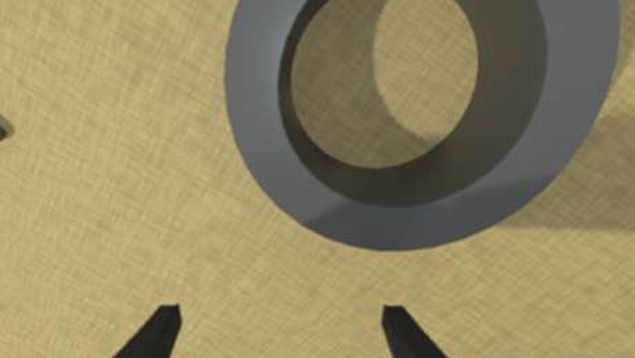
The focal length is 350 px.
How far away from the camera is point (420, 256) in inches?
7.14

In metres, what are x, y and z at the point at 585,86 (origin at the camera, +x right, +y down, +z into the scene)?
(0.074, -0.025, 0.110)

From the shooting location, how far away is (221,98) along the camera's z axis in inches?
6.24

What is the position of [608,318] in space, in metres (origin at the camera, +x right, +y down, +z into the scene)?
(0.144, 0.071, 0.190)

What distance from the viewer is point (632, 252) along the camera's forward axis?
179 millimetres

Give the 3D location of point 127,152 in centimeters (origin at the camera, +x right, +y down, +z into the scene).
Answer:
(-9.5, -1.3, 16.6)

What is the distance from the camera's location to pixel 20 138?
165mm

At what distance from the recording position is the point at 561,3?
0.341 ft

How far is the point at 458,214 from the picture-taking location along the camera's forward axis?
0.122 metres

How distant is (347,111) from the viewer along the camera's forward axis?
160 millimetres

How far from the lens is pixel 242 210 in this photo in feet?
0.574

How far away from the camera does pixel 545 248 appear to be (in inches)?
7.04
